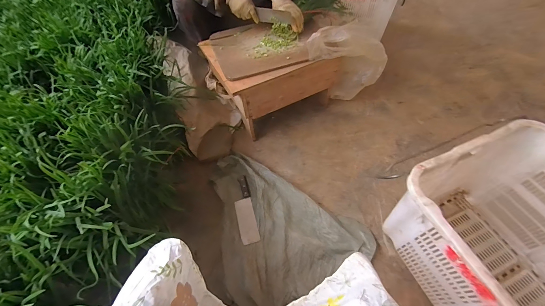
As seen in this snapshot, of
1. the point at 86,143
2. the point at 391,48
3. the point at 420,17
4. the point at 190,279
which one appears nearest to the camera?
the point at 190,279

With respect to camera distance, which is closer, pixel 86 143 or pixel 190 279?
pixel 190 279

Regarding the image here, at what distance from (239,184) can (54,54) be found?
30.80 inches

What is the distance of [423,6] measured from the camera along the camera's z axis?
5.635 feet

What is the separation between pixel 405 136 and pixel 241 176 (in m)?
0.746

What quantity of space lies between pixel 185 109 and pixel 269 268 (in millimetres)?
678

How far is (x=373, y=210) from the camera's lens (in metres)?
0.921

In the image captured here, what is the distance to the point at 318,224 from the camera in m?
0.878

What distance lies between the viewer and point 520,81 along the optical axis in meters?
1.241

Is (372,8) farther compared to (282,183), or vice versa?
(372,8)

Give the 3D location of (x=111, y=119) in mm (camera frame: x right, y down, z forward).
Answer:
(-434, -91, 664)

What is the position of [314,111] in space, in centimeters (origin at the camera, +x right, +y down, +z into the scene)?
(20.6, -20.4, 119.1)

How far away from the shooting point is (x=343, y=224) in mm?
864

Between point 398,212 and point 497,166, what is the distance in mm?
398

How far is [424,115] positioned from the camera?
3.790ft

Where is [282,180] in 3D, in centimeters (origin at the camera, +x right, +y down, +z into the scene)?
(3.9, 10.6, 96.4)

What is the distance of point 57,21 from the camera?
90.5 cm

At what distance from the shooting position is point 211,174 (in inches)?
39.57

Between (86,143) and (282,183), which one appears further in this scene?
(282,183)

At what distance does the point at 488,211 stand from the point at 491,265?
19.8cm

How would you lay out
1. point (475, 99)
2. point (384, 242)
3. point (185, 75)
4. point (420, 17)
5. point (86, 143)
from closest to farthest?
point (86, 143) → point (384, 242) → point (185, 75) → point (475, 99) → point (420, 17)

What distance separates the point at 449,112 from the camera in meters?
1.147

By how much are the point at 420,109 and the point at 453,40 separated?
705 mm
